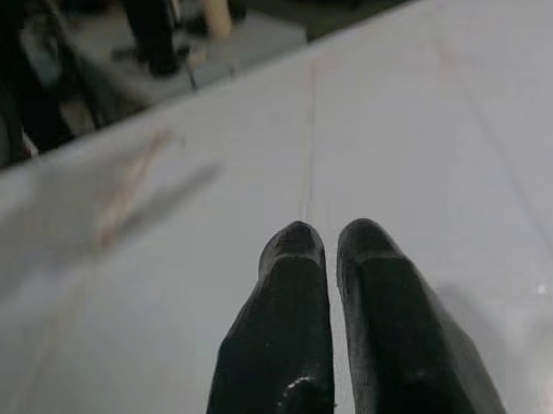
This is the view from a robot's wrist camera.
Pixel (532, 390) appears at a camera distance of 0.145 metres.
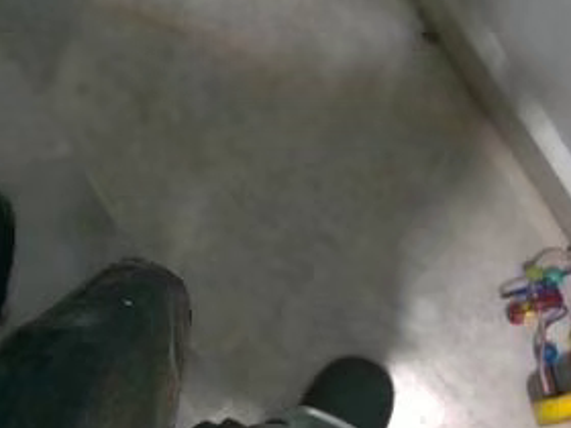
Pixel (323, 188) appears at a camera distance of 0.653 metres.
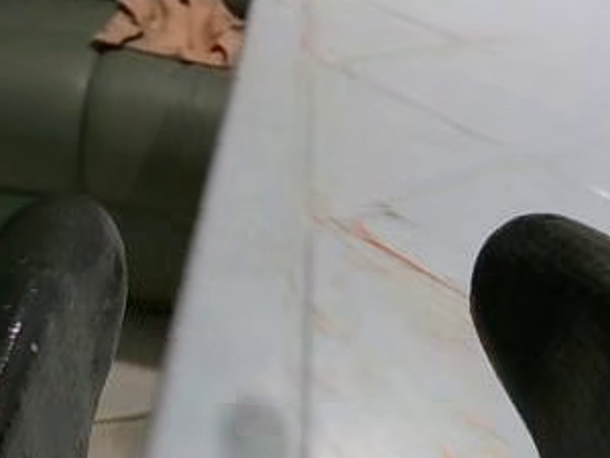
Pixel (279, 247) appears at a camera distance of 0.272 metres.
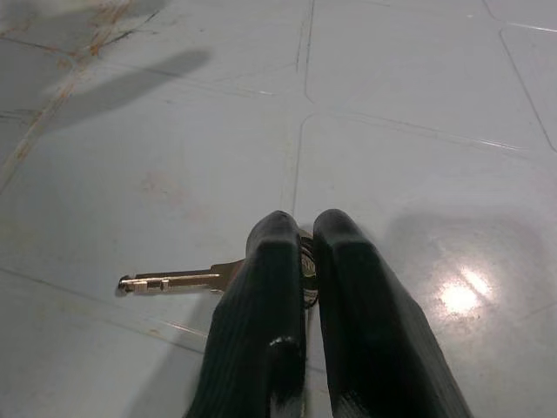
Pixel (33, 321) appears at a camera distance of 0.102 metres.
